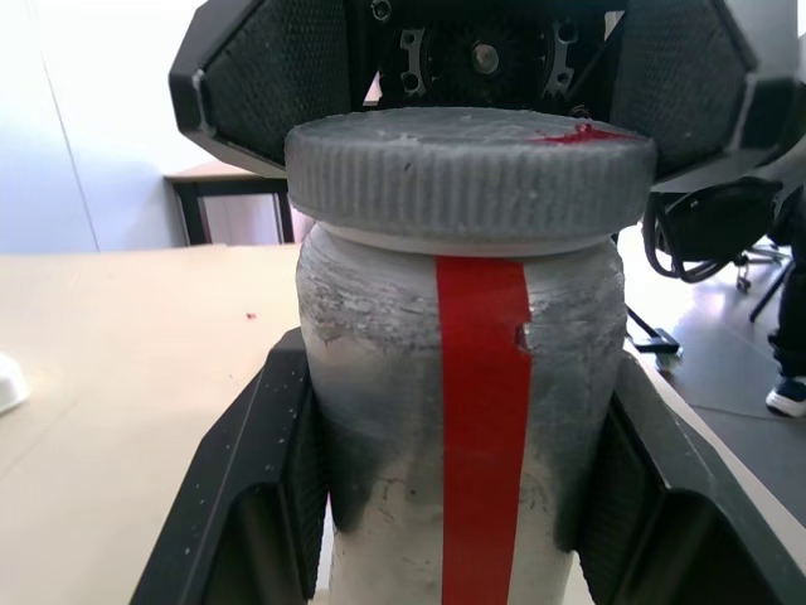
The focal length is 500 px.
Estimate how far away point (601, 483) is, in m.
0.069
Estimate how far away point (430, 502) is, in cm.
6.5
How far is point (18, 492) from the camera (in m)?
0.258
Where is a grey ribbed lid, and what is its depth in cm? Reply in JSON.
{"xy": [401, 194], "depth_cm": 5.4}
